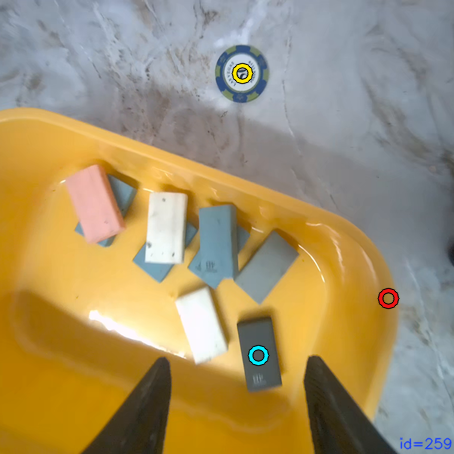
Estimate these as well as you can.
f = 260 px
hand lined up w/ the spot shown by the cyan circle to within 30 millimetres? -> No.
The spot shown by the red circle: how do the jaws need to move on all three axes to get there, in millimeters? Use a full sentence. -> You'd move 73 millimetres to the right, 2 millimetres up and 36 millimetres forward.
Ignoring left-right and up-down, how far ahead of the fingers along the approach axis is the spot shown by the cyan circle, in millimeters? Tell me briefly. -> 60 millimetres or so.
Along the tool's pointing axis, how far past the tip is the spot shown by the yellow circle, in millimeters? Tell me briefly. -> I'd say 157 millimetres.
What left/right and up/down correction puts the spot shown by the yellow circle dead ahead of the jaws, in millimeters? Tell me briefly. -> Approximately 1 millimetre to the right and 97 millimetres up.
